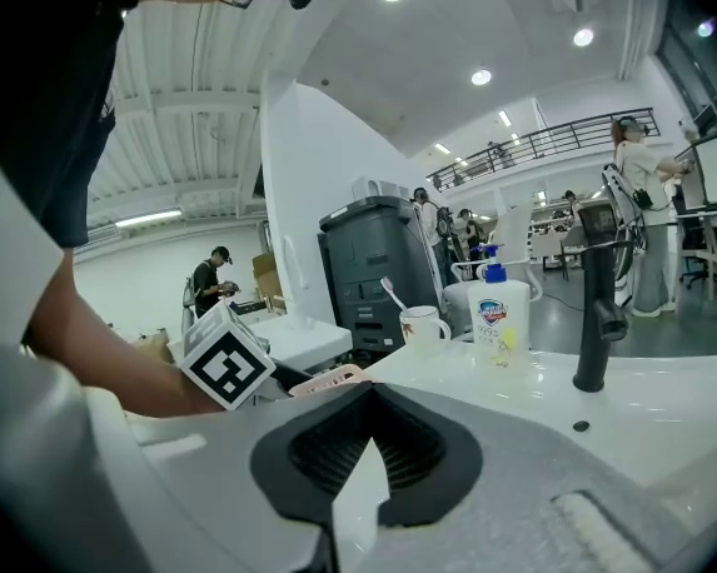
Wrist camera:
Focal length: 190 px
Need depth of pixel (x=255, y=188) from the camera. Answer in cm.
284.9 centimetres.

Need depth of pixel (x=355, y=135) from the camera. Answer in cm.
253.2 centimetres.

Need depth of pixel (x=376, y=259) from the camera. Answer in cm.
98.3 centimetres.

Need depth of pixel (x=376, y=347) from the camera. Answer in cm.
106.8 centimetres.

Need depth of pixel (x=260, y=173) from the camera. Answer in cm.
245.5 centimetres.

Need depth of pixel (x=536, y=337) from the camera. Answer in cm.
105.7 centimetres.

